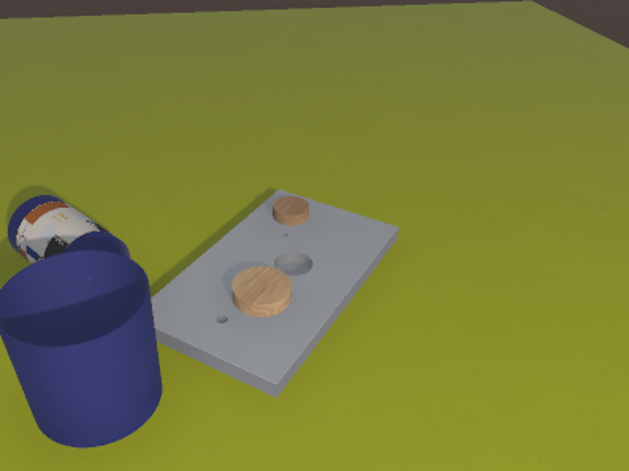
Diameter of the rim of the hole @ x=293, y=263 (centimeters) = 3.2
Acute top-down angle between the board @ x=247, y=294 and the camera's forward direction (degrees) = 26
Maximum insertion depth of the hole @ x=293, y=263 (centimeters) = 1.1
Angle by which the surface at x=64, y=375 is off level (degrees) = 89
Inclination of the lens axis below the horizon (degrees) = 35
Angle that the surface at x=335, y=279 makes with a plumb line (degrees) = 90
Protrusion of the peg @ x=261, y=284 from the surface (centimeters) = 1.2
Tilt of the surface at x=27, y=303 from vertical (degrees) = 1
